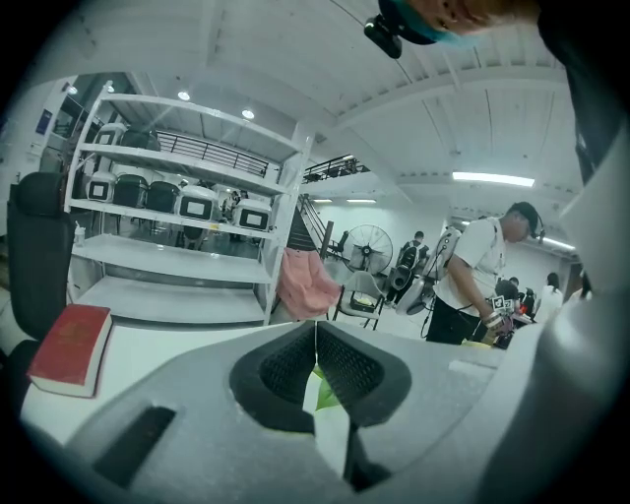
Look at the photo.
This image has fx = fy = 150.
[request] the spot at pixel 380,154 vs the spot at pixel 263,247, which is further away
[reply] The spot at pixel 380,154
[request] So how far away from us is the spot at pixel 233,293 in this picture? I need it in m.
[reply] Approx. 1.70 meters
[request] From the camera's viewpoint, is the spot at pixel 280,175 closer in than the spot at pixel 413,225? Reply YES or NO.
[reply] YES
[request] Depth to the spot at pixel 212,296, please. I need it in m.
[reply] Approx. 1.49 meters
[request] From the camera, how far is the spot at pixel 227,304? I need it in m.
[reply] Approx. 1.47 meters
